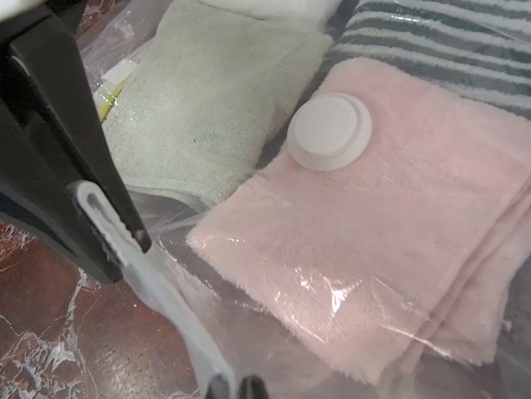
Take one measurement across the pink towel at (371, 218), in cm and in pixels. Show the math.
Real size ≈ 16.2 cm
Endpoints: (318, 355), (425, 81)
Size in pixels = √((425 - 318)² + (355 - 81)²) = 294 px
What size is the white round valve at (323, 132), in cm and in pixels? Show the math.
Real size ≈ 5.1 cm
Endpoints: (288, 132), (371, 132)
Size in pixels = 371 - 288 = 83 px
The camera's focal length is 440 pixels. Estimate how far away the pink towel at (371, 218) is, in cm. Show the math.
Depth = focal length × real size / size in pixels = 440 × 16.2 / 294 = 24.2 cm
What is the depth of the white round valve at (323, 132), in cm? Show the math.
Depth = focal length × real size / size in pixels = 440 × 5.1 / 83 = 27.0 cm
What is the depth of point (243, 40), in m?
0.370
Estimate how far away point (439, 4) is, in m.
0.319
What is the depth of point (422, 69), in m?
0.304
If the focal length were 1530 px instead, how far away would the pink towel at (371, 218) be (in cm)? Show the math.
Depth = focal length × real size / size in pixels = 1530 × 16.2 / 294 = 84.3 cm
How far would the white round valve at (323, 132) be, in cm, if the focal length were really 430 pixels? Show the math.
Depth = focal length × real size / size in pixels = 430 × 5.1 / 83 = 26.4 cm
